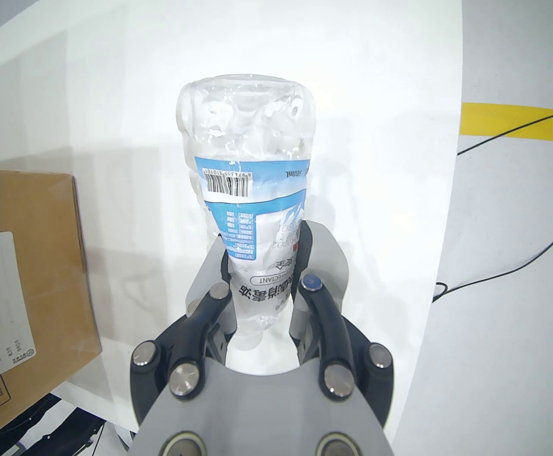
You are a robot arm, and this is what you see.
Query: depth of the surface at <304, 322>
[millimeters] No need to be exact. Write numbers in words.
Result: Seventy-seven millimetres
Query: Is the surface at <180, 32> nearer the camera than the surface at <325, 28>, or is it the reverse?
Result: The surface at <325, 28>
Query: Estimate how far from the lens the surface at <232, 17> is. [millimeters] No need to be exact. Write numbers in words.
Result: One hundred sixty millimetres
